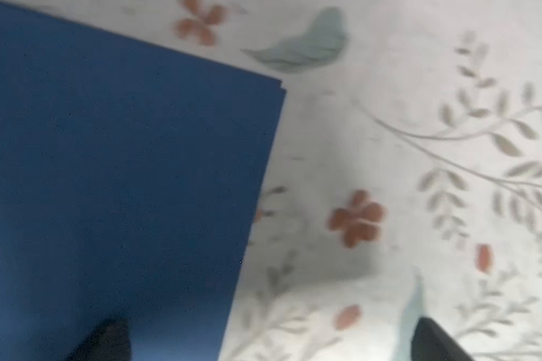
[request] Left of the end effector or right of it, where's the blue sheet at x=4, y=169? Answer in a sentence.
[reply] With respect to the fingers, the blue sheet at x=4, y=169 is located on the left.
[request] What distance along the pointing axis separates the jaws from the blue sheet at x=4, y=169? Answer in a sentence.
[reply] Moving straight along its axis, the tool tip reaches the level of the blue sheet at x=4, y=169 after 10 millimetres.
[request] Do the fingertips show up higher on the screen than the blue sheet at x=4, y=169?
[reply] No.
